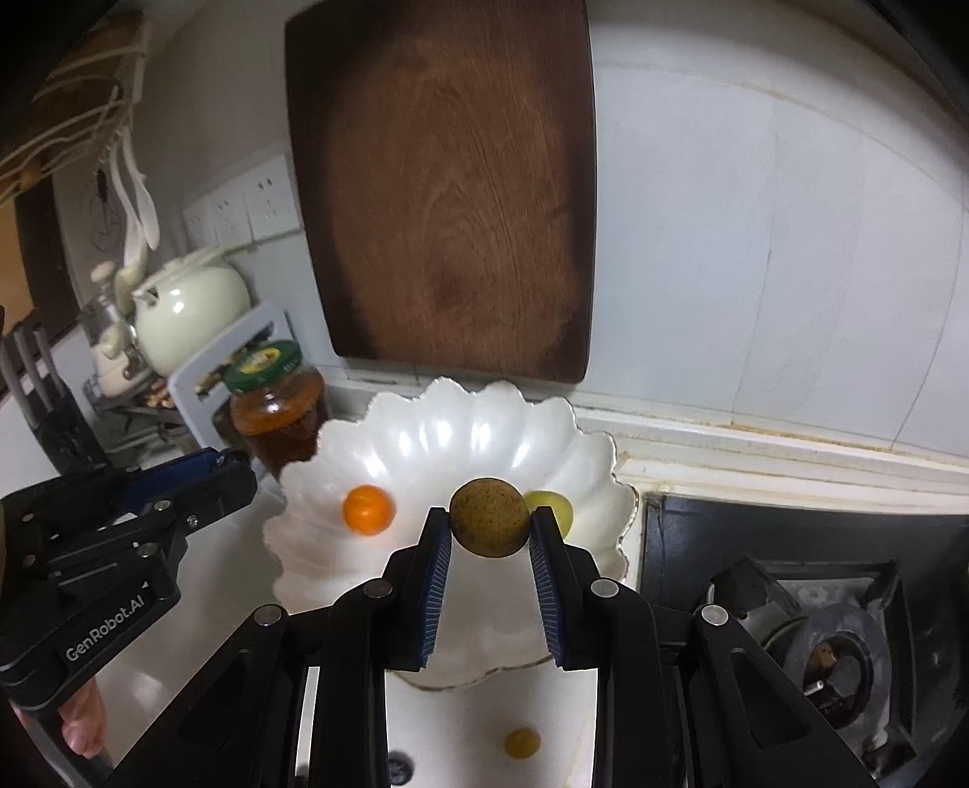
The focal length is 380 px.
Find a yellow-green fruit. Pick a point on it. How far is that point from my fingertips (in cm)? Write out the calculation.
Where the fingertips would meet: pixel (492, 519), depth ≈ 12.9 cm
Yellow-green fruit: pixel (489, 513), depth ≈ 11.3 cm
Ahead = object depth - fingertip depth = 11.3 - 12.9 = -1.6 cm
Right of the fingertips ≈ -0.1 cm
Down from the fingertips ≈ -0.7 cm
Straight-line distance = √(ahead² + right² + down²) = √((-1.6)² + (-0.1)² + (-0.7)²) = 1.7 cm
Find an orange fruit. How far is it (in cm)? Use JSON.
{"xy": [368, 510], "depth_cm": 29.3}
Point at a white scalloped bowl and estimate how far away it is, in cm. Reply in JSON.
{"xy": [429, 444], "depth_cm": 36.6}
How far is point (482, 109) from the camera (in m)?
0.195
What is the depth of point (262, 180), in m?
0.293
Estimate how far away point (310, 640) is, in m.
0.064
